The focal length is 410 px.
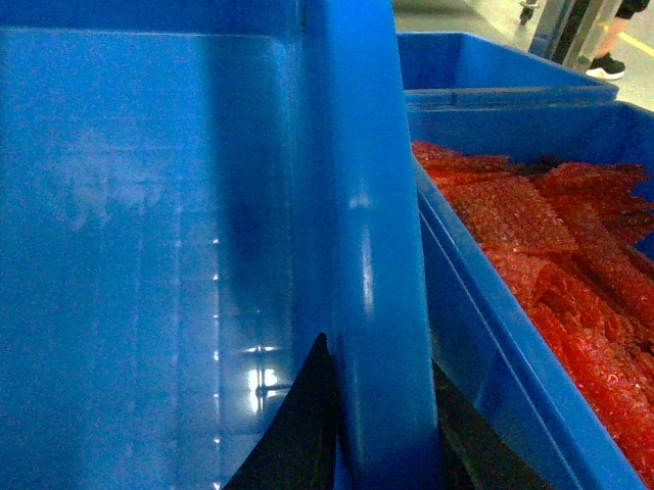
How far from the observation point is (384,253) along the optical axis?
0.076 m

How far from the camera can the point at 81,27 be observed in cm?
25.2

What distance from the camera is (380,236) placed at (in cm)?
7.6

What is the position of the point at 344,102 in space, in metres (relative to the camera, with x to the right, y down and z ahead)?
(0.002, -0.031, 0.082)

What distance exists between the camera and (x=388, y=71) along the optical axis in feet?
0.279

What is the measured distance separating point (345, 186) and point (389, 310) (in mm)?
25

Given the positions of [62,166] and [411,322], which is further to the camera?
[62,166]

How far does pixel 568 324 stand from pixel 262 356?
0.788 feet

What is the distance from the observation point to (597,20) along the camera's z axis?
0.745 metres

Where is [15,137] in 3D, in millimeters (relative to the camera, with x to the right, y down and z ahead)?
(-188, -69, 239)

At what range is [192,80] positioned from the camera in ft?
0.863

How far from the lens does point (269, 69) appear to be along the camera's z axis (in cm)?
26.9

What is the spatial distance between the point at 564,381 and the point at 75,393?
0.247 m

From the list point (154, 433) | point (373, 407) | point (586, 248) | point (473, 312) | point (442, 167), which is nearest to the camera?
point (373, 407)

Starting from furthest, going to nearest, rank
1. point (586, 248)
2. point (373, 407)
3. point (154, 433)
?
1. point (586, 248)
2. point (154, 433)
3. point (373, 407)

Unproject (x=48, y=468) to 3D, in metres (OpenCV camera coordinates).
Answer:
(-0.136, 0.101, 0.193)

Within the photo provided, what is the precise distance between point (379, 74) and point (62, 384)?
0.216 m

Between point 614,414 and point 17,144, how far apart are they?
388mm

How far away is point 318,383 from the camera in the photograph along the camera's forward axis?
0.079 metres

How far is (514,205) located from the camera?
1.462 feet

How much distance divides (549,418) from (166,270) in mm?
214

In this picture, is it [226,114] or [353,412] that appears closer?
[353,412]

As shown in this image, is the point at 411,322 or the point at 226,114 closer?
the point at 411,322
